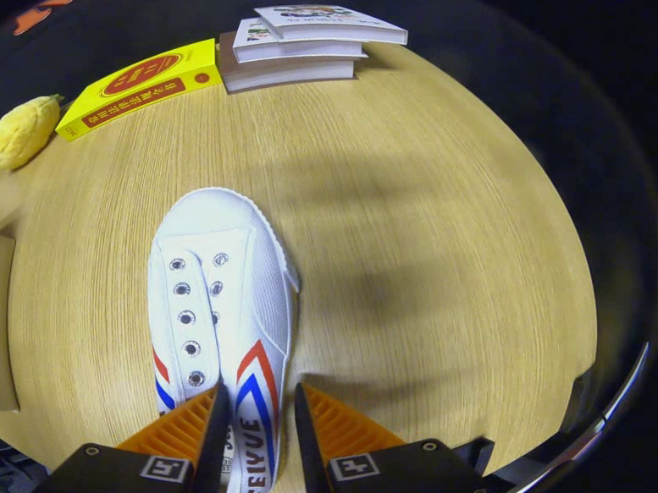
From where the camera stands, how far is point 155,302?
13.3 cm

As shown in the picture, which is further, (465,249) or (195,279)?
(465,249)

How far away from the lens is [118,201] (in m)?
0.21

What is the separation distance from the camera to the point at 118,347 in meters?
0.15

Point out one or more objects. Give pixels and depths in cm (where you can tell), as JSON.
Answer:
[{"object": "yellow book", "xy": [141, 87], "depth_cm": 24.2}, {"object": "yellow plush fruit", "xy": [22, 132]}, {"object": "white shoe", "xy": [221, 300], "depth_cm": 13.8}, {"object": "bench", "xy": [402, 216], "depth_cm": 20.6}]

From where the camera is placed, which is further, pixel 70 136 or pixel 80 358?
pixel 70 136

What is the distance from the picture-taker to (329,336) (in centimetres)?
16.8

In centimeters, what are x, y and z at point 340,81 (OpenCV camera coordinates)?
(3.0, -23.1, 28.5)

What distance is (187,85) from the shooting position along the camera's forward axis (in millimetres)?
272

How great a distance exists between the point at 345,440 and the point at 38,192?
0.47 m

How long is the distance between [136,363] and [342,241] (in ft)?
0.60

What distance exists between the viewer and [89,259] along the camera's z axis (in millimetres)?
181

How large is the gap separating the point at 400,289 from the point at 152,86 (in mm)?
387

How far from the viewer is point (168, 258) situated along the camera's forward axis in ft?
0.47

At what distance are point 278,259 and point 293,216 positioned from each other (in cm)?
5.8

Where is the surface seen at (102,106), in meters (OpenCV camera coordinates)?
(-0.281, -0.239, 0.238)

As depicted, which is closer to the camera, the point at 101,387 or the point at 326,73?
the point at 101,387

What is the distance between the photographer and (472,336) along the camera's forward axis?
0.17m
